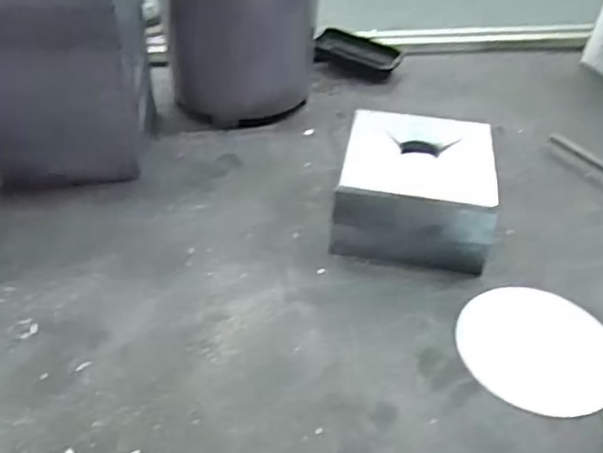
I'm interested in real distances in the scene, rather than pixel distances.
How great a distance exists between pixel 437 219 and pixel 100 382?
28.3 centimetres

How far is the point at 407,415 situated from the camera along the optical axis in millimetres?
417

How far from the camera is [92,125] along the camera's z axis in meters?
0.57

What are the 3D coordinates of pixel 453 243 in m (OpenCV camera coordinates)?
(0.125, 0.014, 0.514)

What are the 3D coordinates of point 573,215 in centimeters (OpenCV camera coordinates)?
(25.6, -1.0, 58.8)

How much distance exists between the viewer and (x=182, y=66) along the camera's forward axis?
2.167 feet

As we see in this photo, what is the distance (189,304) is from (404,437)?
0.19 m

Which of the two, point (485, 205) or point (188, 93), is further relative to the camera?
point (188, 93)

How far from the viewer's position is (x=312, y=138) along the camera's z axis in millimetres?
678

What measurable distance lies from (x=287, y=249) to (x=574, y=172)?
0.32m

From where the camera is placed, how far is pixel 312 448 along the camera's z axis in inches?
15.59

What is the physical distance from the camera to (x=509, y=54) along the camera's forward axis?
0.86 metres

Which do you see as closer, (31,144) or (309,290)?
(309,290)

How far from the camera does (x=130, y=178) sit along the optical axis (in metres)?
0.60

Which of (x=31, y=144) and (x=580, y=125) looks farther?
(x=580, y=125)

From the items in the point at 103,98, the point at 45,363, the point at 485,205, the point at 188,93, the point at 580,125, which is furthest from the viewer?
the point at 580,125

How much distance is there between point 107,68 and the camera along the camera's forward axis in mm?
537

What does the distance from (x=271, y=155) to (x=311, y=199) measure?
0.08m

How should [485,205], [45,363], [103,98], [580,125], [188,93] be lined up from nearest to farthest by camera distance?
1. [45,363]
2. [485,205]
3. [103,98]
4. [188,93]
5. [580,125]

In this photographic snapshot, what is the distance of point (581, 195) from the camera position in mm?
608

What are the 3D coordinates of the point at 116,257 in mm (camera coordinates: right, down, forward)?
(-155, 26, 524)

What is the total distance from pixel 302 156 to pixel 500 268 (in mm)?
232

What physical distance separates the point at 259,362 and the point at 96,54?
29.3 cm
